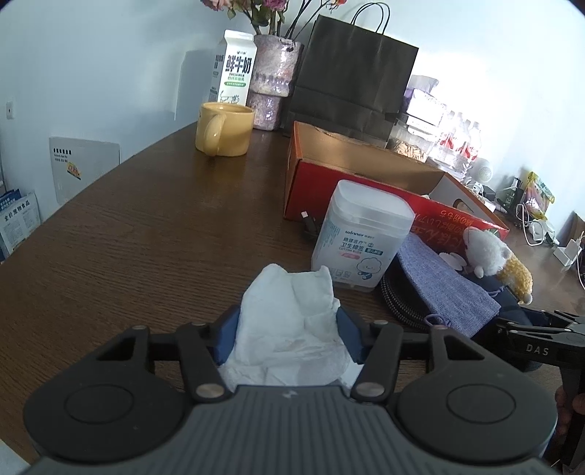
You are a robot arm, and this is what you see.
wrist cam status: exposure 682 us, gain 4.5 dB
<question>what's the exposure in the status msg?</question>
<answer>The exposure is 682 us.</answer>
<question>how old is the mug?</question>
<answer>Can't tell the mug's age from a photo.</answer>
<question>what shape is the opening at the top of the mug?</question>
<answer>The mug's opening is round.</answer>
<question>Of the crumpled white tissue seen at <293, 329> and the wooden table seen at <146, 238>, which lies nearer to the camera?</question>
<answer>crumpled white tissue</answer>
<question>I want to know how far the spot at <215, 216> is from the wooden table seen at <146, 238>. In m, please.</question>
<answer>0.079</answer>
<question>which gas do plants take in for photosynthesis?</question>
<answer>carbon dioxide</answer>
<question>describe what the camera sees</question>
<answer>A black gripper is at a crumpled white item on a dark wooden table, with a mug, a milk carton, a flower vase, a black paper bag, a red box, a white-lidded container and assorted clutter further back.</answer>
